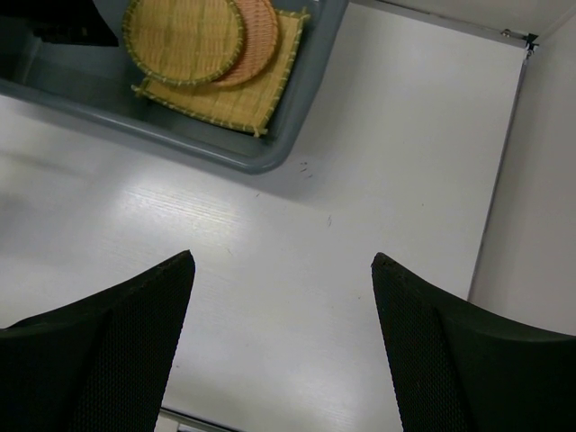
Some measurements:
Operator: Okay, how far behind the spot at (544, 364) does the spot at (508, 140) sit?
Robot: 51.0 cm.
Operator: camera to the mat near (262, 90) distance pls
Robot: 54.7 cm.
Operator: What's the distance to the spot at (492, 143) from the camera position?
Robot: 55.6 cm.
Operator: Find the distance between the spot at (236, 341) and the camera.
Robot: 52.6 cm.
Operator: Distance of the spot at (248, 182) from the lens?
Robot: 55.1 cm.
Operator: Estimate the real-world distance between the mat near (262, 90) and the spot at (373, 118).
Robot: 18.1 cm.
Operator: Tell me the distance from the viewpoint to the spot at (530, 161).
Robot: 50.9 cm.
